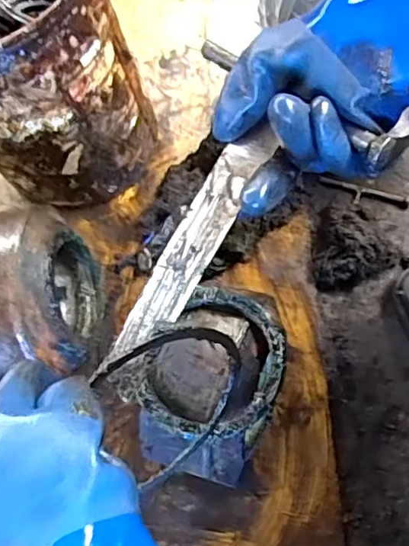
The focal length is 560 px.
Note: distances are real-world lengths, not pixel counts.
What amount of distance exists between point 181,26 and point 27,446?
3.117 feet

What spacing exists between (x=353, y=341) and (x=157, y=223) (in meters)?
0.347

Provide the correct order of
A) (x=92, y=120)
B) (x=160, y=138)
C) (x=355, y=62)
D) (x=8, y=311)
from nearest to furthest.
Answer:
(x=355, y=62) < (x=8, y=311) < (x=92, y=120) < (x=160, y=138)

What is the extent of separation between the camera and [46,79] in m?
0.738

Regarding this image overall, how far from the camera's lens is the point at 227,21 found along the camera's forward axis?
1084mm

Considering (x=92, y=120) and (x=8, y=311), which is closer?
(x=8, y=311)

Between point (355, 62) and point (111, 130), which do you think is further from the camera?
point (111, 130)

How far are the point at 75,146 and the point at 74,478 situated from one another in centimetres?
62.3

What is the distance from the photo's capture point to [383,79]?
293 millimetres

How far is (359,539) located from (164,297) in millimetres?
487

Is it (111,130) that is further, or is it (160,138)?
(160,138)

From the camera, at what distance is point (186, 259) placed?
0.374 m

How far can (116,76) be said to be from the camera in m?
0.824

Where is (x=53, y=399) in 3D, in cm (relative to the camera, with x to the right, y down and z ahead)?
(-8.0, 7.1, 32.2)

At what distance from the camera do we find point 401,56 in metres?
0.292

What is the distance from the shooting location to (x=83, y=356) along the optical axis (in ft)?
2.421

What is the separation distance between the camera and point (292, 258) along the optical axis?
847 millimetres

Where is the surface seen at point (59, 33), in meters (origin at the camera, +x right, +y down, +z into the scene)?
(-0.157, -0.270, 0.693)

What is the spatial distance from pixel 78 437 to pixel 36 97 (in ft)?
1.822

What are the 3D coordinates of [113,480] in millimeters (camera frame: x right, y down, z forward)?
(-45, 107, 295)

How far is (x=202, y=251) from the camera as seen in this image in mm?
368

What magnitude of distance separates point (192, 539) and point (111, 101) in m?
0.604

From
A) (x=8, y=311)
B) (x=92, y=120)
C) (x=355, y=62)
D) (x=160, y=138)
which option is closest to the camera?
(x=355, y=62)
